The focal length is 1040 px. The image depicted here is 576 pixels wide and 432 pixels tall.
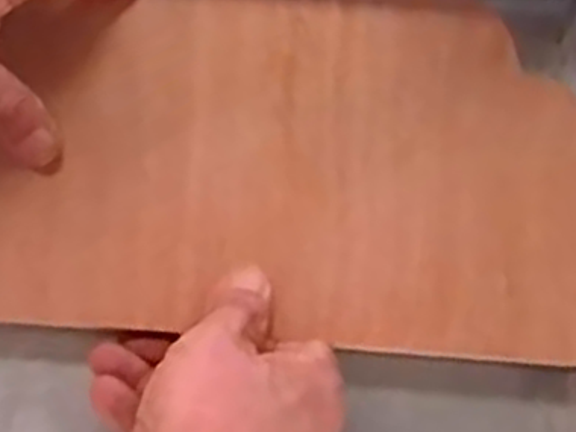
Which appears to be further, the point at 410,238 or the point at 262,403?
the point at 410,238

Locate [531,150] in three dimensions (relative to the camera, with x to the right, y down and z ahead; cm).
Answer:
(10.8, -2.9, 47.5)

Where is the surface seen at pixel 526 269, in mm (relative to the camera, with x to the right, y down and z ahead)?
(103, 23, 468)

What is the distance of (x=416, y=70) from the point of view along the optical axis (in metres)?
0.49

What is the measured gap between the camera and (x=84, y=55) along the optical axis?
0.48 metres

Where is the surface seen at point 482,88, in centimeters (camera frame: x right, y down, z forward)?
(8.8, -5.8, 48.4)

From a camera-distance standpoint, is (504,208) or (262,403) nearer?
(262,403)

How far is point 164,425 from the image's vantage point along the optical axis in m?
0.38

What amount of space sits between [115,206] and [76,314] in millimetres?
50

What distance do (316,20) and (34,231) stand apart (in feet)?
0.54

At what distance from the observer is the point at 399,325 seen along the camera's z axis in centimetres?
46.5

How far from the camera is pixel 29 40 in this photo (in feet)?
1.55

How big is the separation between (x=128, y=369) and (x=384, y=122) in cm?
16.0

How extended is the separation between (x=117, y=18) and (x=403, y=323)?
7.52 inches

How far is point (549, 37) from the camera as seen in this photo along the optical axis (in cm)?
52.6

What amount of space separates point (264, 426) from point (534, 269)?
0.15 m

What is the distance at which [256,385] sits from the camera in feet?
1.28

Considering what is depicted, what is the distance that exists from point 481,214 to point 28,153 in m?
0.20

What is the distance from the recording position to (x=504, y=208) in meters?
0.47

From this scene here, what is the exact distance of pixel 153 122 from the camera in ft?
1.53

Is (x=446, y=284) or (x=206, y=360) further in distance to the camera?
(x=446, y=284)
